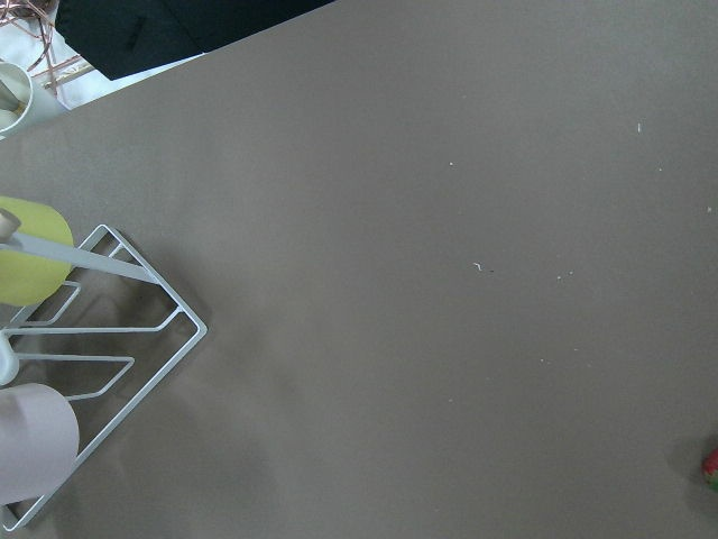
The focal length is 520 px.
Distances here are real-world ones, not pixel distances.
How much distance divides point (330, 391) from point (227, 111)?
25.9cm

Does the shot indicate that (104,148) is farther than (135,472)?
Yes

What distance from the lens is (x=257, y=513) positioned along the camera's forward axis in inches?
15.98

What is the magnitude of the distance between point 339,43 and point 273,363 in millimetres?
281

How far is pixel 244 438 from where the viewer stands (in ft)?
1.366

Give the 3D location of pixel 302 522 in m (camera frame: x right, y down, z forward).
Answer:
(-0.044, 0.192, 0.400)

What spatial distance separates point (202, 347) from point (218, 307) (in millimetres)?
36

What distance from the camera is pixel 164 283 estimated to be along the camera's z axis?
0.437m

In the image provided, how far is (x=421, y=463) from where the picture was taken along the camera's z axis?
0.394 m

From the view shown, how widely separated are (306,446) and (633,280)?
0.279 m

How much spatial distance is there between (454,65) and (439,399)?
0.897ft

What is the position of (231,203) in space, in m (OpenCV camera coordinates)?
(-0.110, -0.059, 0.448)

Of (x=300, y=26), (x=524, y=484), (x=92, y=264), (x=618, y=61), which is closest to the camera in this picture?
(x=92, y=264)

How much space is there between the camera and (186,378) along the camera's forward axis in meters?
0.431

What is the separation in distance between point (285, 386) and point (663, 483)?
11.23 inches

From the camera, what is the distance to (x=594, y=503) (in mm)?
373

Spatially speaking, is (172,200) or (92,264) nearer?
(92,264)

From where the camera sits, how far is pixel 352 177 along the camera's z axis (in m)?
0.436

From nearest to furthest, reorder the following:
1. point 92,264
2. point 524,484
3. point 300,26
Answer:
1. point 92,264
2. point 524,484
3. point 300,26

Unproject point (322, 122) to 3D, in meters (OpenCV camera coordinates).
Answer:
(-0.032, -0.128, 0.447)

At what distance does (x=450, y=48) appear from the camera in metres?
0.440

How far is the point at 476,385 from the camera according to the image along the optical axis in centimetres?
39.7
